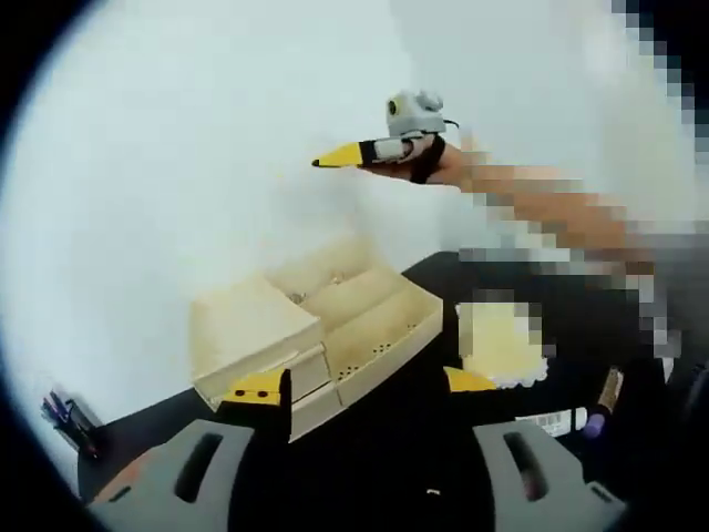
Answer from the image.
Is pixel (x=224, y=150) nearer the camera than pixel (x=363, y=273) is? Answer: Yes.
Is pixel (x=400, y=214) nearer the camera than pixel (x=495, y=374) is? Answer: No.
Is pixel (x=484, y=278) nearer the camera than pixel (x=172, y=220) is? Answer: No.
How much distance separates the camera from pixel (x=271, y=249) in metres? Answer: 0.40 m.
